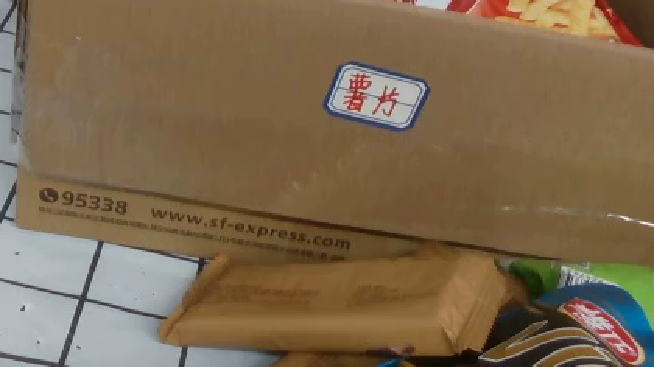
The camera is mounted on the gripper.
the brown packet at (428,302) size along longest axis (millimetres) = 137
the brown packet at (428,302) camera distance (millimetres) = 362
